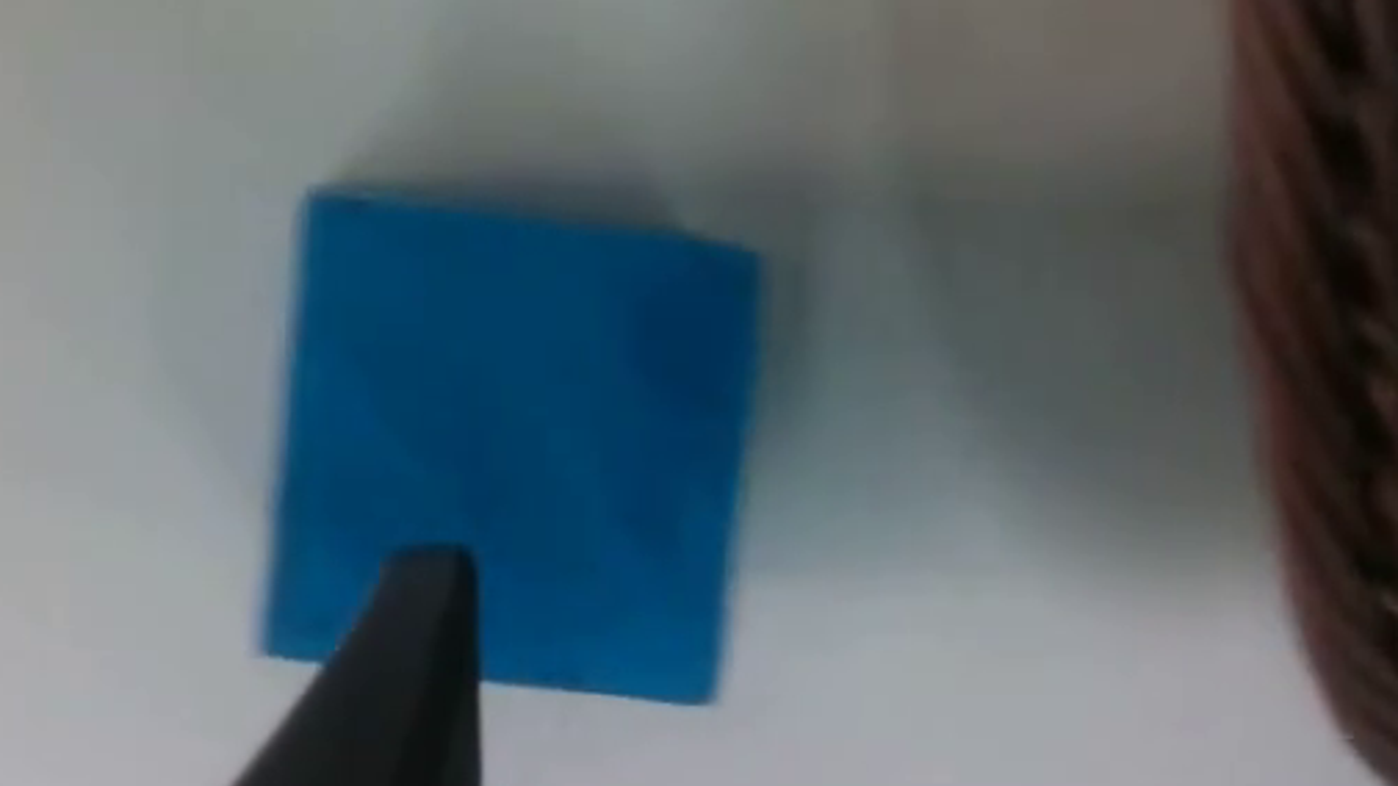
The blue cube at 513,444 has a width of 4.9 centimeters.
